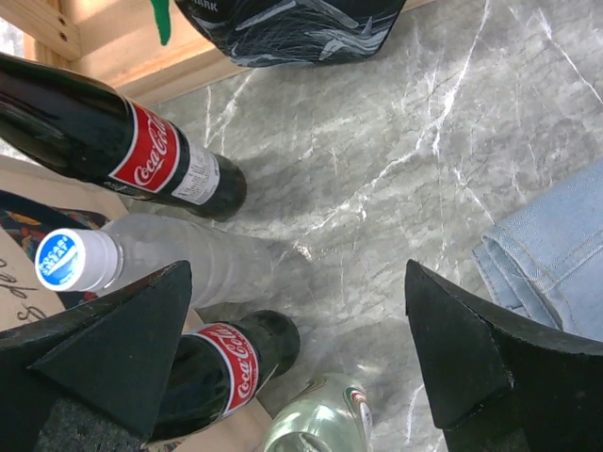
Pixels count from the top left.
Find the depth of the capped bottle at (221, 257). Use m. Roughly is fine. Leave out the unit.
0.27

which one closer to camera, point (205, 277) or point (583, 156)?
point (205, 277)

Find the distance between point (387, 44) and the camera. Use m. Roughly is fine. Leave out the unit.
0.37

